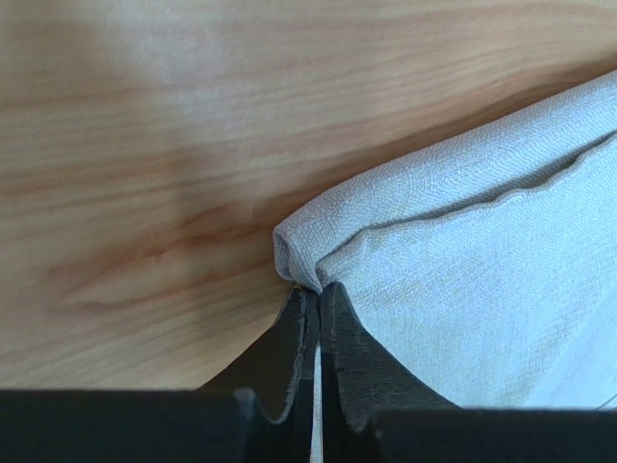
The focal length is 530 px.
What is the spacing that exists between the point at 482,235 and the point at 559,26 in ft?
0.220

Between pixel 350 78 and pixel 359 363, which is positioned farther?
pixel 350 78

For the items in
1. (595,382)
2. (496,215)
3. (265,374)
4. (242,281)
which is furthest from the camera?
(595,382)

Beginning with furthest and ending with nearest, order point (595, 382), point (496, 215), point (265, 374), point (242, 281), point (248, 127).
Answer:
1. point (595, 382)
2. point (496, 215)
3. point (242, 281)
4. point (248, 127)
5. point (265, 374)

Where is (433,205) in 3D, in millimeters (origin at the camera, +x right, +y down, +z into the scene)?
(37, -8, 157)

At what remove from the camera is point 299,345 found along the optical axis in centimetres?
9.8

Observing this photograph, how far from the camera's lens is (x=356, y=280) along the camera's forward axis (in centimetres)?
15.4

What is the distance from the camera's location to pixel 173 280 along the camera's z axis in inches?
5.11

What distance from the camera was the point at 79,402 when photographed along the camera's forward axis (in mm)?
33

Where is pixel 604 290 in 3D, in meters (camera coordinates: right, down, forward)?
(0.139, 0.028, 0.245)

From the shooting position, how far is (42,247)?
110 millimetres

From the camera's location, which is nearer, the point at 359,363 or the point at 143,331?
the point at 359,363

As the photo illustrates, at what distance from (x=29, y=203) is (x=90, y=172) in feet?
0.042

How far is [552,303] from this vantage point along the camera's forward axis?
226 millimetres

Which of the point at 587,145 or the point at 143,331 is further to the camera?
the point at 587,145

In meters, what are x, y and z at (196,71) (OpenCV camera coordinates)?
(-0.023, -0.032, 0.107)

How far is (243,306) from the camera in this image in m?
0.145

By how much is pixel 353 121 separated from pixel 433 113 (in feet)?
0.086

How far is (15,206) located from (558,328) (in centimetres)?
22.4

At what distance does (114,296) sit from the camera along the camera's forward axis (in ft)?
0.406

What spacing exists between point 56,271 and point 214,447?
9.5 centimetres

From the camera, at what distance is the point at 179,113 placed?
4.33 inches

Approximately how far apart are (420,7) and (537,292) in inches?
5.35
